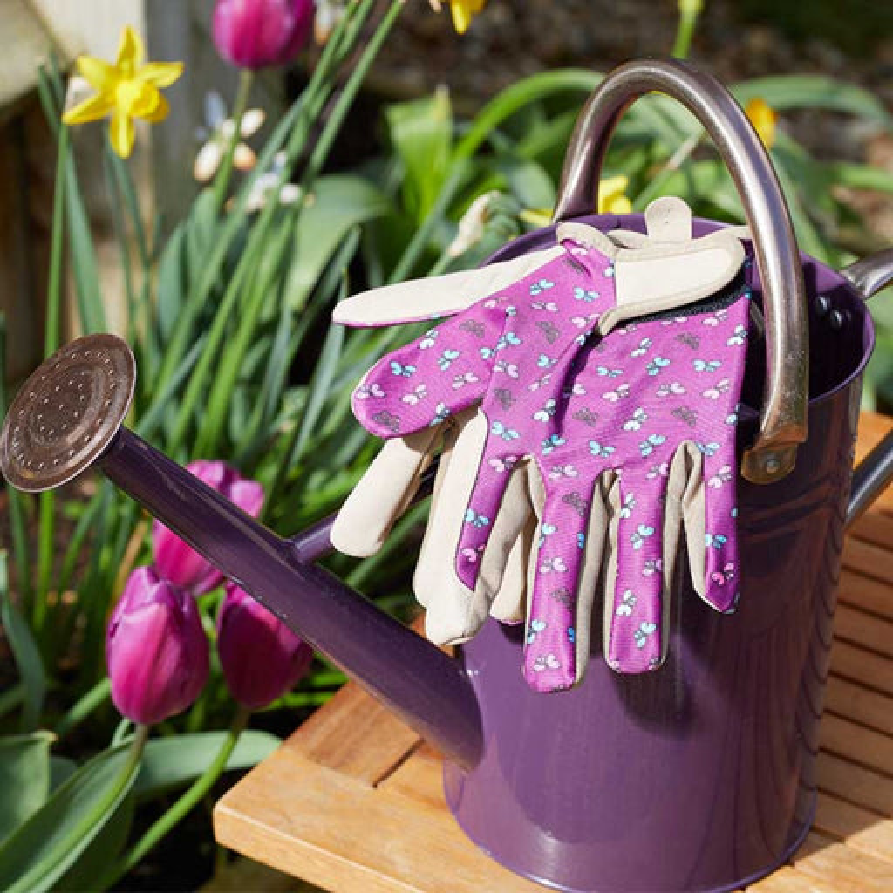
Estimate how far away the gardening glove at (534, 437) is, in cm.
83.6
